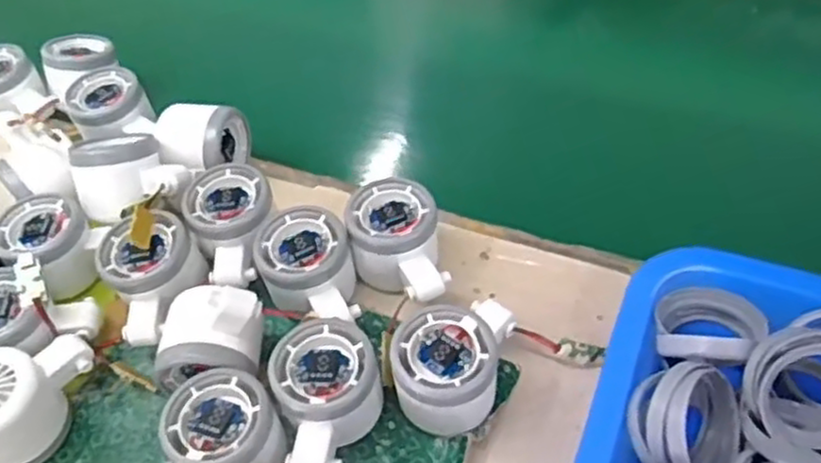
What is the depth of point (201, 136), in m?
0.53
